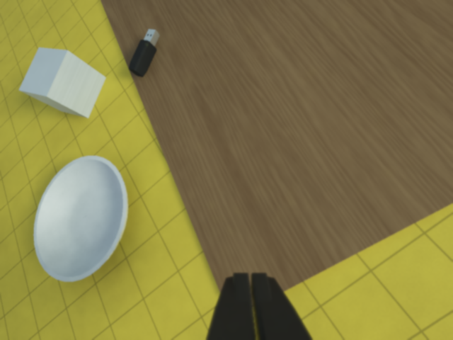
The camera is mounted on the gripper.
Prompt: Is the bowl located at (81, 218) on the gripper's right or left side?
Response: left

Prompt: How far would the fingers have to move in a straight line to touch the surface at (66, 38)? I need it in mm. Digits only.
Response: 331

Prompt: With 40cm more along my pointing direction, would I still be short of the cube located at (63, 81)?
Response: Nope

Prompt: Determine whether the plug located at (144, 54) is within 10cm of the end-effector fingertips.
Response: Nope

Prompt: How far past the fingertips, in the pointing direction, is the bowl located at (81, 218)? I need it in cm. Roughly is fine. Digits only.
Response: 12

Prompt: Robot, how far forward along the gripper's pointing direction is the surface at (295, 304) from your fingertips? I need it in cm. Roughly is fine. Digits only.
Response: 4

